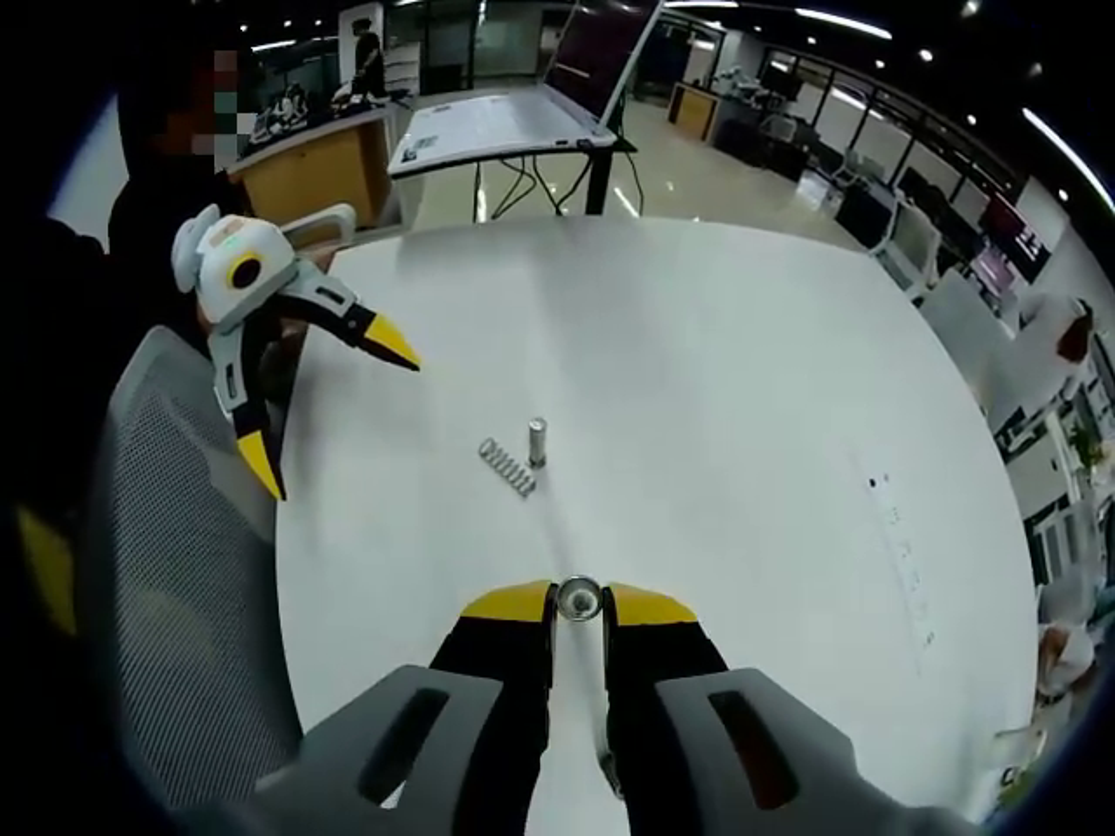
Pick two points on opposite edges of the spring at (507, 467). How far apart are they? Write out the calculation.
Real span ≈ 5.4 cm
Endpoints: (481, 444), (532, 489)
Span in the image = √((532 − 481)² + (489 − 444)²) = 68 px
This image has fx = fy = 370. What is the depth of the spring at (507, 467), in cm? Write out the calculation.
Depth = focal length × real span / span in the image = 370 × 5.4 / 68 = 29.4 cm
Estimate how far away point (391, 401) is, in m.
0.300
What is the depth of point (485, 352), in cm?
33.7
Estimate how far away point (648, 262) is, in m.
0.447
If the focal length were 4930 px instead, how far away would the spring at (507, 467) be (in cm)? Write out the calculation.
Depth = focal length × real span / span in the image = 4930 × 5.4 / 68 = 391.5 cm
